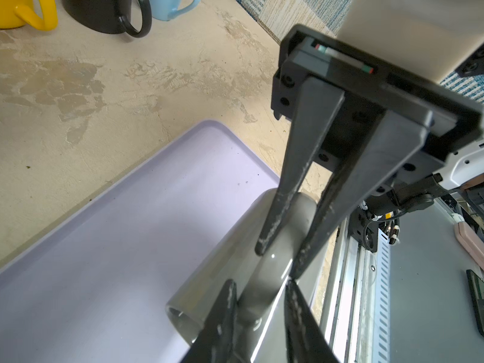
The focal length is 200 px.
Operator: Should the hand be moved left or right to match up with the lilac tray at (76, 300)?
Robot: The lilac tray at (76, 300) lies to the gripper's left.
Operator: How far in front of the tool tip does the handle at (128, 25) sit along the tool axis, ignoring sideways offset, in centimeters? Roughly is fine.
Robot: The gripper's remaining advance to be level with the handle at (128, 25) is 29 centimeters.
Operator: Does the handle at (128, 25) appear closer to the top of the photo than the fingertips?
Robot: Yes.
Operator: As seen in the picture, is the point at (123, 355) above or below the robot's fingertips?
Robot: The point at (123, 355) appears below the robot's fingertips in the picture.
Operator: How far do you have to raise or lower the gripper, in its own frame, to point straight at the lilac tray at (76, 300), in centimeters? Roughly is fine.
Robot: The up/down move of the end effector in its own frame that lines it up with the lilac tray at (76, 300) is 7 centimeters down.
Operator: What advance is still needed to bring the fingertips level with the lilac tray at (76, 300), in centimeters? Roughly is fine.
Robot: To be level with the lilac tray at (76, 300), the gripper must still advance 4 centimeters.
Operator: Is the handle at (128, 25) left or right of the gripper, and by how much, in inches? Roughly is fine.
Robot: To line the gripper up with the handle at (128, 25), it needs to move 8 inches to the left.
